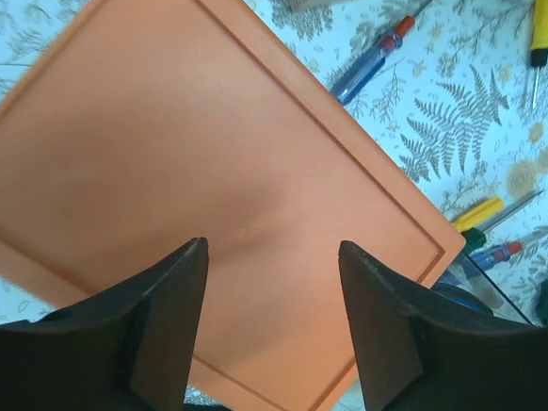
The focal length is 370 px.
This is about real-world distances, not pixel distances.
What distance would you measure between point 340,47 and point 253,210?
0.705 feet

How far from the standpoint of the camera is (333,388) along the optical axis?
0.724 feet

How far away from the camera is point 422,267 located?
22.2cm

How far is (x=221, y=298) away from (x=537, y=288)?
454 millimetres

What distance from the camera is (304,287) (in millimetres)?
204

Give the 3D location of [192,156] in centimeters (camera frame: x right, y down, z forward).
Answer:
(-3.8, -2.3, 17.4)

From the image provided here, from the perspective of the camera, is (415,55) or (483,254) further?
(483,254)

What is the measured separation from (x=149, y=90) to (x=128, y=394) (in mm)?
129

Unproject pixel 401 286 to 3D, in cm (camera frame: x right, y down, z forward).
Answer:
(3.3, 2.1, 9.5)

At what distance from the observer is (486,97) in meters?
0.383

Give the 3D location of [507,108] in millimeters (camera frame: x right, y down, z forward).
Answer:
(252, -104, 393)

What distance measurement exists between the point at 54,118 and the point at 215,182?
7.3cm

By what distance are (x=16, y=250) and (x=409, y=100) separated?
0.339 metres

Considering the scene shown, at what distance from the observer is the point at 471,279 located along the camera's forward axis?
427 mm

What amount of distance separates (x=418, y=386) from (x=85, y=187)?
15.2cm

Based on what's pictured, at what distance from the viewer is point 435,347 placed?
0.061 metres

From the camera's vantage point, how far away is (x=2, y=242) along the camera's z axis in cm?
15.7

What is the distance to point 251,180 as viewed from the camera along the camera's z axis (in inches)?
7.25

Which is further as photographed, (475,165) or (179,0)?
(475,165)

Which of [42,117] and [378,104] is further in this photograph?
[378,104]

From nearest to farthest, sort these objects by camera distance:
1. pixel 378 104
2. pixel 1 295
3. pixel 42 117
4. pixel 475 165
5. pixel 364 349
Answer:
1. pixel 364 349
2. pixel 42 117
3. pixel 1 295
4. pixel 378 104
5. pixel 475 165

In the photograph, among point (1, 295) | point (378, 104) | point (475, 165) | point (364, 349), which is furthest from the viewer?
point (475, 165)

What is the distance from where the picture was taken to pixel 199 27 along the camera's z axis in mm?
163
